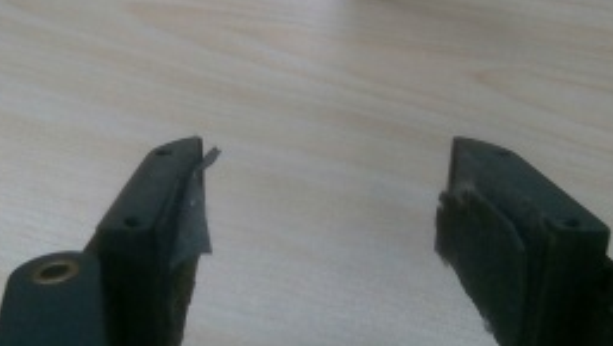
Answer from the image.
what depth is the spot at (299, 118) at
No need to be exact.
19 cm.
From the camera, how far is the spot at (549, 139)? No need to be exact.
19 cm.
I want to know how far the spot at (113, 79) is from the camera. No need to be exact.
20 cm.
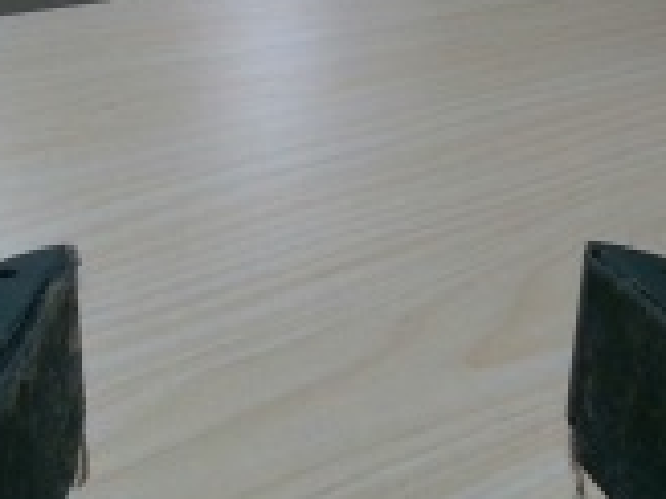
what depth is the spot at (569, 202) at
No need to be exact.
29 cm.
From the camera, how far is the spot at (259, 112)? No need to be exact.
34 cm.
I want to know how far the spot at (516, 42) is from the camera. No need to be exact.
43 cm.
